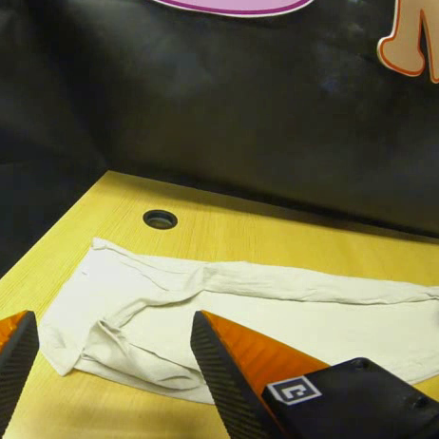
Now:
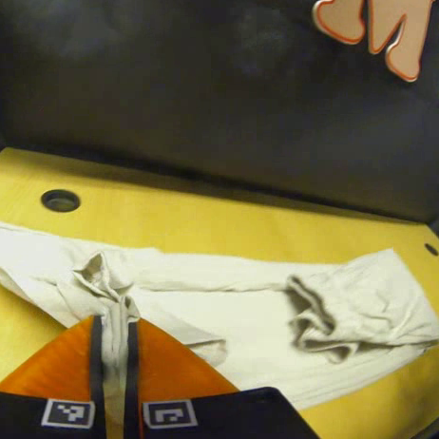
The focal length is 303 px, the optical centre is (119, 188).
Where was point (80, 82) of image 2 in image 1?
[181, 116]
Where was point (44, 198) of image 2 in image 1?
[145, 216]
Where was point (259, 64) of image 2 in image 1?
[334, 99]
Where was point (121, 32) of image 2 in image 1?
[216, 73]
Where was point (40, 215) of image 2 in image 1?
[142, 231]
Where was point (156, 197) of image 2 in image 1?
[244, 221]
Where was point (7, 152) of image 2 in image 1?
[110, 175]
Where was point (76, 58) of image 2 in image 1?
[178, 95]
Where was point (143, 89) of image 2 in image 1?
[237, 123]
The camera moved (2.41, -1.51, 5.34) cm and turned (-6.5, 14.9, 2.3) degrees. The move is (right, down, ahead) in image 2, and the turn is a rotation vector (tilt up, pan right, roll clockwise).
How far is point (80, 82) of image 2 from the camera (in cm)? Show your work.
Match in image 1: (181, 116)
Lens distortion: too large to triangulate
Depth by eye ≈ 35.9 cm
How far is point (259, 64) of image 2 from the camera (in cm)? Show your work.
Match in image 1: (334, 99)
Lens distortion: too large to triangulate
Depth by eye ≈ 31.3 cm
